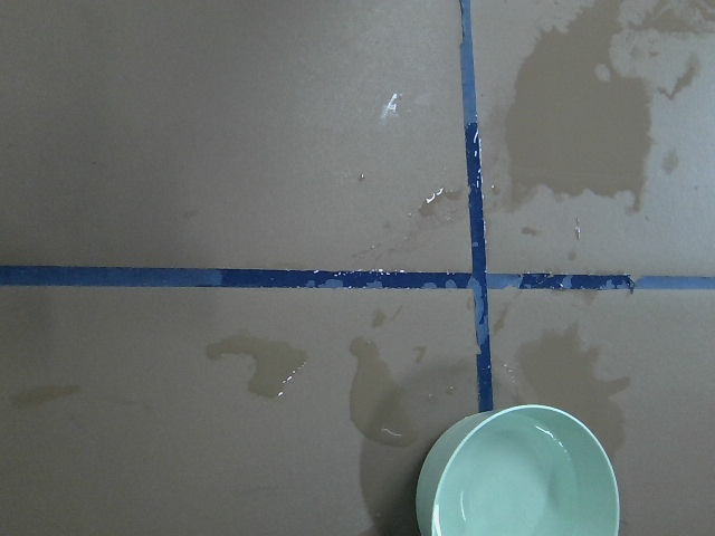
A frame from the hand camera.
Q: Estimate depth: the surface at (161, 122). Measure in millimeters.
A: Close to 277 millimeters.
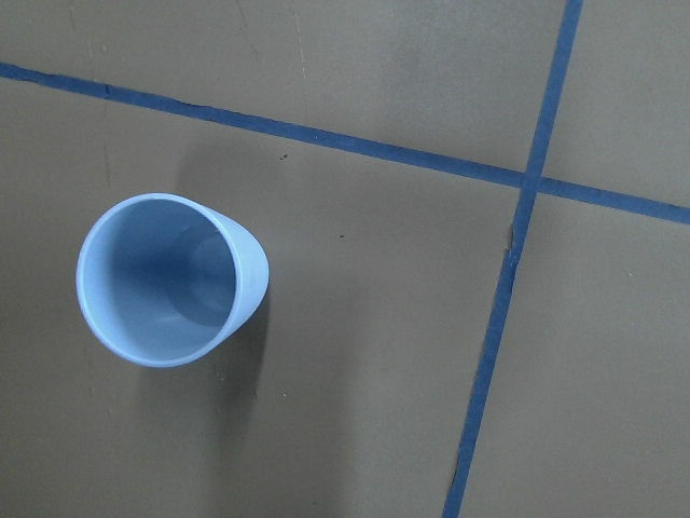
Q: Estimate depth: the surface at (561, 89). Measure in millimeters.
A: Close to 311 millimeters.
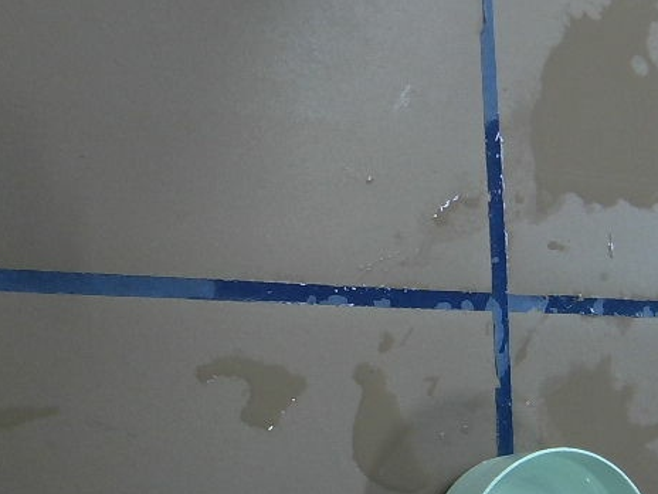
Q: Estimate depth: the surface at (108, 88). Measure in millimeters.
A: Close to 304 millimeters.
